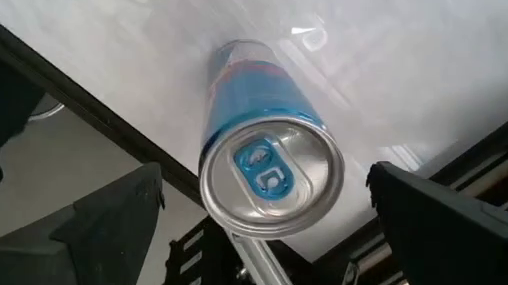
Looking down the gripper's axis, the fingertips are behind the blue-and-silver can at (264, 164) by 1.0 cm.
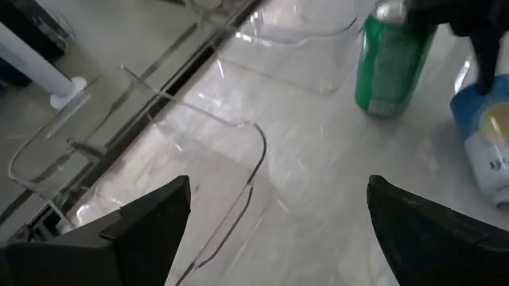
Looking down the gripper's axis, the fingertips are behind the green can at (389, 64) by 16.6 cm.
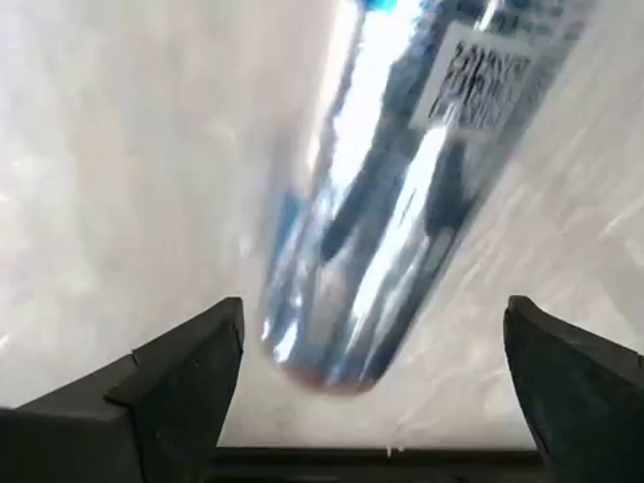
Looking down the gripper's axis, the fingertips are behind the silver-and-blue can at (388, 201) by 6.1 cm.
